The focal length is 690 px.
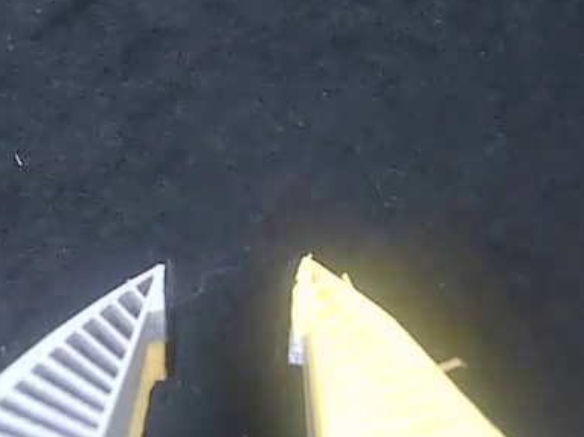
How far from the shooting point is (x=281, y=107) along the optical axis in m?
0.168

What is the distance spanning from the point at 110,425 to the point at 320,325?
0.039 meters

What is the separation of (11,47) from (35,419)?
0.320ft

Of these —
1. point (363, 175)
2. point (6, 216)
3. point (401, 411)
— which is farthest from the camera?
point (363, 175)

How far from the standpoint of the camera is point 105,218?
0.155 metres

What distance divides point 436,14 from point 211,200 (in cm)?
7.7

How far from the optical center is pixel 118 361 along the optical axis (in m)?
0.103

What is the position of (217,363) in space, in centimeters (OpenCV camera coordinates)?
(-1.7, 3.3, 15.7)

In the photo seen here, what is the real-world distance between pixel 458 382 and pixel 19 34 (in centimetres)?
13.2

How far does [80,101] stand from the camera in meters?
0.157

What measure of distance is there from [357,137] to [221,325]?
56 millimetres

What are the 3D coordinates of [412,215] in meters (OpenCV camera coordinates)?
(0.029, -0.001, 0.173)

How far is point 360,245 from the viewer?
16.8 centimetres

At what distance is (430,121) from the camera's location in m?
0.177

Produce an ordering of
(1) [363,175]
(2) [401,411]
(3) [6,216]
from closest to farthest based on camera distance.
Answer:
1. (2) [401,411]
2. (3) [6,216]
3. (1) [363,175]

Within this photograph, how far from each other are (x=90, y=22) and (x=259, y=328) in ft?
0.270

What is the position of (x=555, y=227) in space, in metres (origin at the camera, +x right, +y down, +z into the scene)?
(0.066, 0.002, 0.181)

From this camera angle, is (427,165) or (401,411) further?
(427,165)

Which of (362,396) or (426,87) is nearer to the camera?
(362,396)

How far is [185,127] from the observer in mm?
162

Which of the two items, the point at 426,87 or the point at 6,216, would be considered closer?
the point at 6,216

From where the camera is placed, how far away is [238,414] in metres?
0.157

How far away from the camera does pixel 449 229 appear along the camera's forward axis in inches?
6.86
